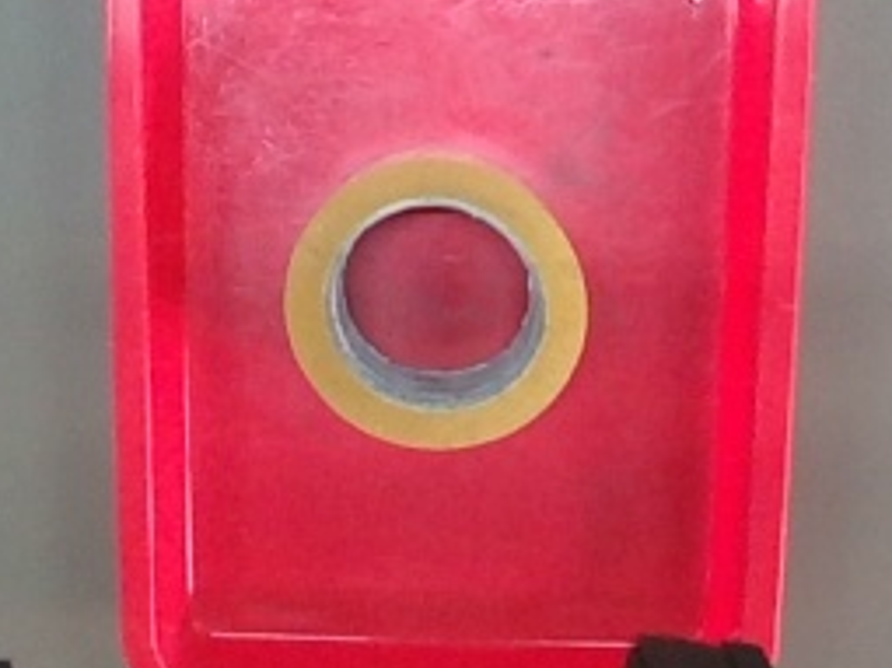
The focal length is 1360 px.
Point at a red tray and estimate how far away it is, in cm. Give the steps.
Pixel: (459, 145)
Edge pixels: (117, 302), (792, 309)
Size in pixels = √((792 − 117)² + (309 − 302)²) = 675 px
Physical size ≈ 26.2 cm
Depth = focal length × physical size / size in pixels = 1360 × 26.2 / 675 = 52.8 cm
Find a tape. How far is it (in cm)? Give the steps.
Pixel: (414, 407)
Edge pixels: (285, 302), (585, 302)
Size in pixels = 585 − 285 = 300 px
Physical size ≈ 11.2 cm
Depth = focal length × physical size / size in pixels = 1360 × 11.2 / 300 = 50.8 cm
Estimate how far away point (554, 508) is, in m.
0.563
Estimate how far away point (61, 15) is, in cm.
53.9
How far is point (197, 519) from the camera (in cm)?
57.0
